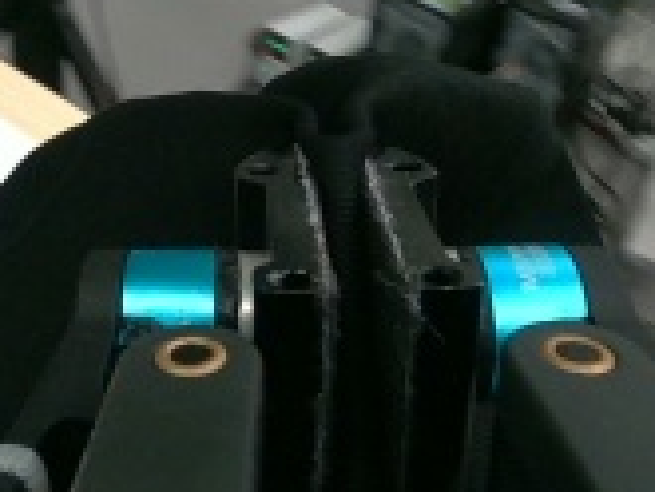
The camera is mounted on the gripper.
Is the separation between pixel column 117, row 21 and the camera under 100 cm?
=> No
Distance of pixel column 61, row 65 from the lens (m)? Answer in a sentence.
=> In camera coordinates, pixel column 61, row 65 has a depth of 1.573 m.
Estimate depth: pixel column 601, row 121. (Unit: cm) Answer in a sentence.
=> Pixel column 601, row 121 lies at roughly 204.2 cm from the camera.
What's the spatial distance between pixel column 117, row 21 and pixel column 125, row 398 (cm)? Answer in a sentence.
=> The straight-line distance between pixel column 117, row 21 and pixel column 125, row 398 is 221.6 cm.
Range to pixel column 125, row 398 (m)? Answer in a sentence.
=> In camera coordinates, pixel column 125, row 398 has a depth of 0.065 m.
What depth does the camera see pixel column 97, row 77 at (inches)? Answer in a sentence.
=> In this image, the depth of pixel column 97, row 77 is roughly 60.8 in.
